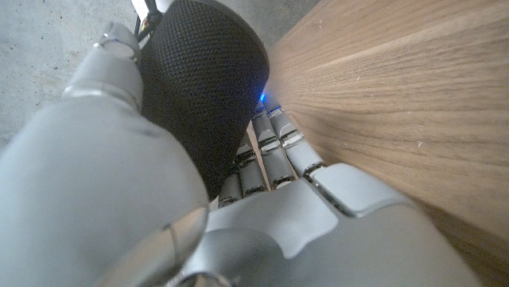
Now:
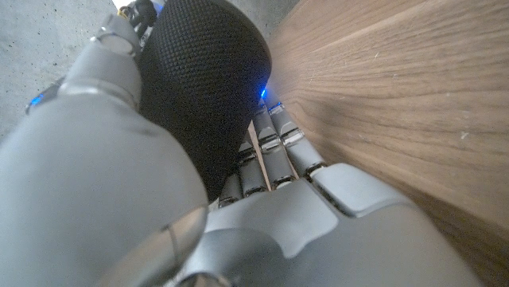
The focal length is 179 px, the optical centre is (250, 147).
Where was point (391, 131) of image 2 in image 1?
[369, 140]
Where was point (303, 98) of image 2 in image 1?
[297, 111]
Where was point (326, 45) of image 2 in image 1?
[317, 66]
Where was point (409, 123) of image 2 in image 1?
[382, 134]
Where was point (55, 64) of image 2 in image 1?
[55, 67]
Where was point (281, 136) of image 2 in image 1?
[280, 138]
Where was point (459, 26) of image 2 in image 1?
[416, 62]
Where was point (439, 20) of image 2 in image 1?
[403, 55]
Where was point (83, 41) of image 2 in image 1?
[86, 48]
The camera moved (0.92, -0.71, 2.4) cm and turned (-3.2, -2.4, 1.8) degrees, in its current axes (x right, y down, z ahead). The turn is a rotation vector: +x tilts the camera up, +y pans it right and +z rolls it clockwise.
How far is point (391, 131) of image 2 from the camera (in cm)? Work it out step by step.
Same point in image 1: (369, 140)
Lens distortion: small
Corrected for the turn = (369, 140) rotated by (3.2, 2.4, -1.8) degrees = (380, 126)
Parallax in x = 380 − 391 = -11 px
Pixels from centre = 380 − 250 = 130 px
Depth = (focal length × move right − pixels from centre × move ahead) ÷ parallax = (179 × 0.92 − 130 × 2.4) ÷ (-11) = (164.68 − 312) ÷ (-11) = -147.32 ÷ (-11) = 13.4 cm
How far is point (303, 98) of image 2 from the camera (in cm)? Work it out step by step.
Same point in image 1: (297, 111)
Lens distortion: small
Corrected for the turn = (297, 111) rotated by (3.2, 2.4, -1.8) degrees = (304, 98)
Parallax in x = 304 − 303 = 1 px, too small to triangulate
Depth ≈ 28.7 cm
